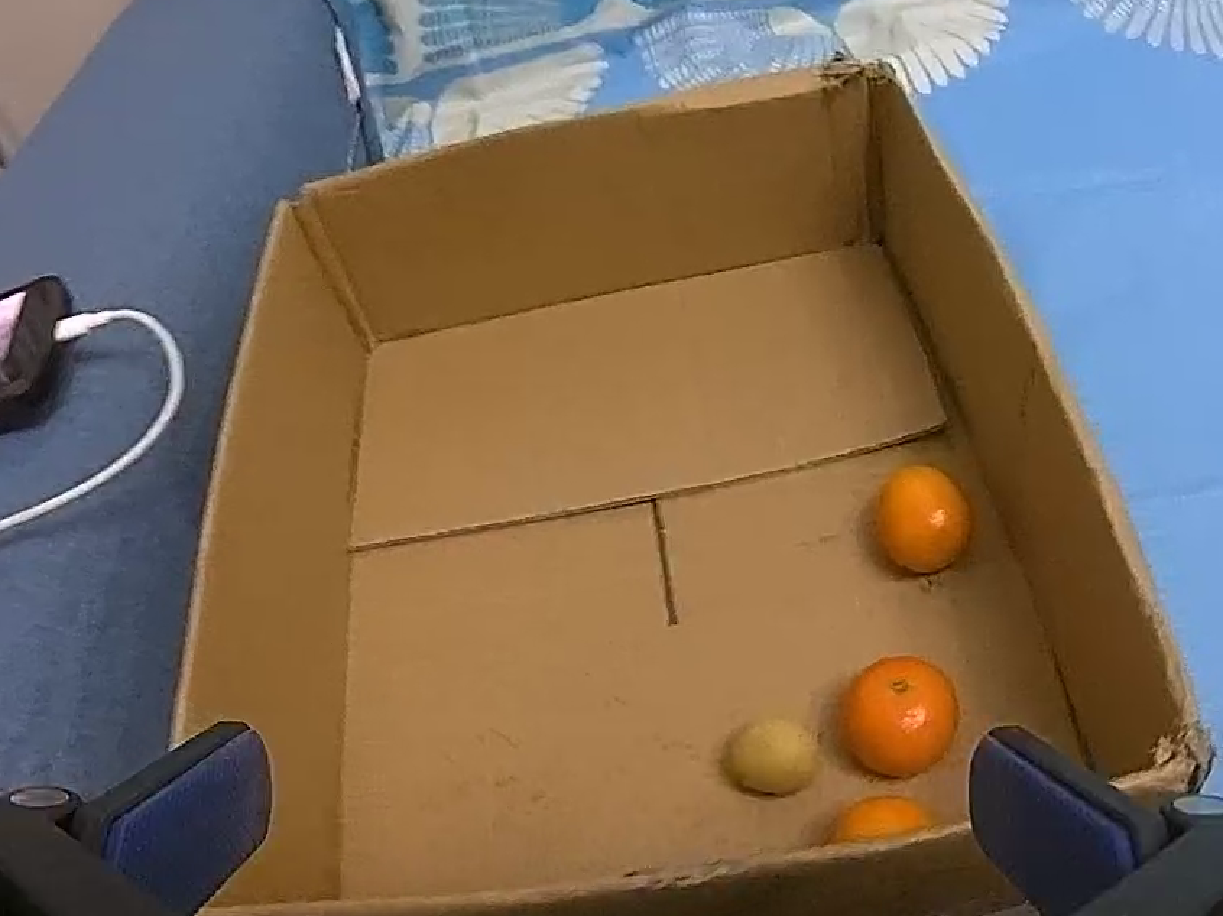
Prompt: How far apart are the brown cardboard box at <571, 413> and the orange fruit at <901, 707> in real space, point to point?
[1] 0.137 m
[2] 0.221 m
Response: 2

Prompt: Can I get the width of the orange fruit at <901, 707>?
[1] 0.027 m
[2] 0.039 m
Response: 2

Prompt: I want to know how far the brown cardboard box is from the camera.
[1] 0.248 m
[2] 0.125 m
[3] 0.063 m
[4] 0.491 m
Response: 4

